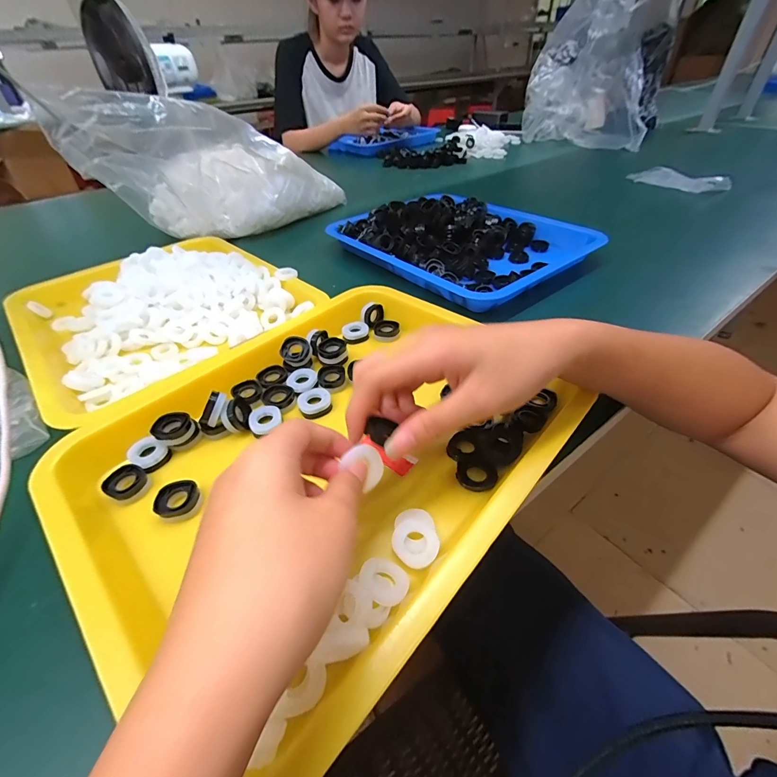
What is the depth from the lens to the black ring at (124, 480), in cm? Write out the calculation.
Edges: (107, 496), (144, 470)
Physical size across the view ≈ 3.1 cm
Size in pixels = √((144 − 107)² + (496 − 470)²) = 45 px
Focal length ≈ 370 px
Depth = focal length × physical size / size in pixels = 370 × 3.1 / 45 = 25.5 cm
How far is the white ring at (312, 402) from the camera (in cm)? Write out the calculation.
Edges: (296, 402), (332, 402)
Physical size across the view ≈ 2.9 cm
Size in pixels = 332 − 296 = 36 px
Depth = focal length × physical size / size in pixels = 370 × 2.9 / 36 = 29.8 cm
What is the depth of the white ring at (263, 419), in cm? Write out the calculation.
Edges: (248, 420), (282, 420)
Physical size across the view ≈ 2.7 cm
Size in pixels = 282 − 248 = 34 px
Depth = focal length × physical size / size in pixels = 370 × 2.7 / 34 = 29.4 cm
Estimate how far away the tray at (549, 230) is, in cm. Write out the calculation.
Edges: (353, 253), (606, 235)
Physical size across the view ≈ 35.1 cm
Size in pixels = √((606 − 353)² + (253 − 235)²) = 254 px
Depth = focal length × physical size / size in pixels = 370 × 35.1 / 254 = 51.1 cm
